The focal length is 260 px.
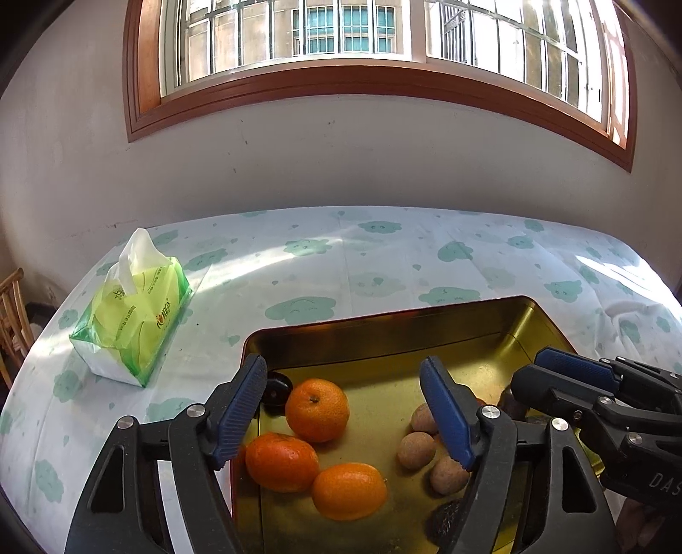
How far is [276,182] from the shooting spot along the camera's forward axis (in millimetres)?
553

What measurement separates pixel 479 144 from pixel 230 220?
547mm

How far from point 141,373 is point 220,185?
1.702 ft

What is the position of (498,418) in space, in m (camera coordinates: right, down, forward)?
(0.050, 0.042, 0.065)

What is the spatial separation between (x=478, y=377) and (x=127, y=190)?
0.911 meters

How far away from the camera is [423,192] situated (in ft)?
1.803

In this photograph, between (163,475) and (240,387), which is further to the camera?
(163,475)

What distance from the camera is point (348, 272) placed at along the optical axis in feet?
0.997

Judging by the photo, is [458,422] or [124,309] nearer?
[458,422]

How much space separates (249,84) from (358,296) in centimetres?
50.7

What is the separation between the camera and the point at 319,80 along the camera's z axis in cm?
40.4

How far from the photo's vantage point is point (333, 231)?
15.23 inches

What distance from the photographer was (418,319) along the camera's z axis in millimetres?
185

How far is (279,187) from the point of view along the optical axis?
56.0 cm

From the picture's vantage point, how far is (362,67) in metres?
0.382

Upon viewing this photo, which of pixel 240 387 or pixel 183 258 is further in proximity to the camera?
pixel 183 258

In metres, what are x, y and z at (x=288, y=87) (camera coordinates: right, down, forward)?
(-0.110, -0.415, 0.414)

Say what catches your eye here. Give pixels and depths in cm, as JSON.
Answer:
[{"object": "cloud-print cloth", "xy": [341, 255], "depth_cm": 33.4}, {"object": "gold tray", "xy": [383, 337], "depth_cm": 19.0}, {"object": "dark fruit", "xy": [277, 390], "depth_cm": 16.4}, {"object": "green tissue pack", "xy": [131, 320], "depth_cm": 17.3}]
